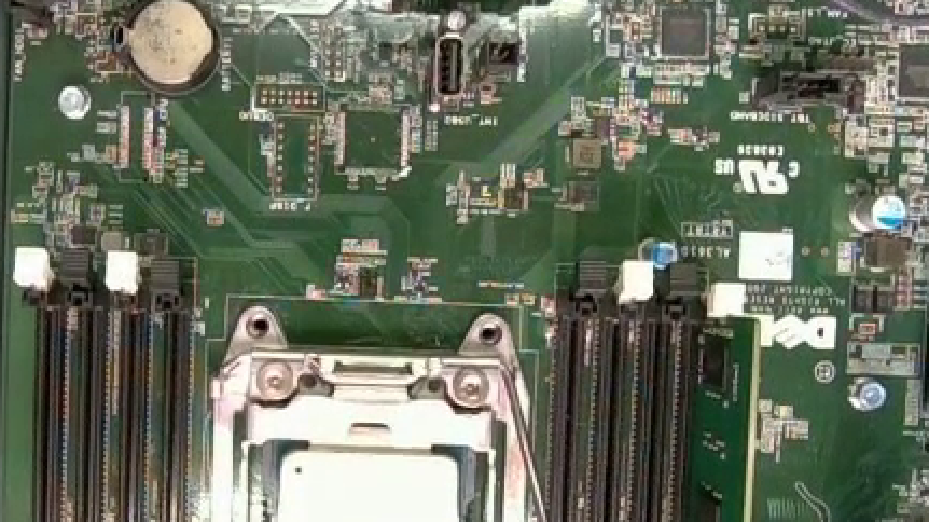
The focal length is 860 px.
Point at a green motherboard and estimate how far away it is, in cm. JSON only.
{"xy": [652, 201], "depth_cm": 20.9}
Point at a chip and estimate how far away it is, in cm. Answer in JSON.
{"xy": [919, 61], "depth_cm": 20.7}
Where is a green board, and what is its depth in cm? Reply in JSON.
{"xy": [311, 184], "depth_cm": 20.9}
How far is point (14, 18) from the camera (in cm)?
20.8
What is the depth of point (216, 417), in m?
0.208
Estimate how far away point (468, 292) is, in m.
0.209
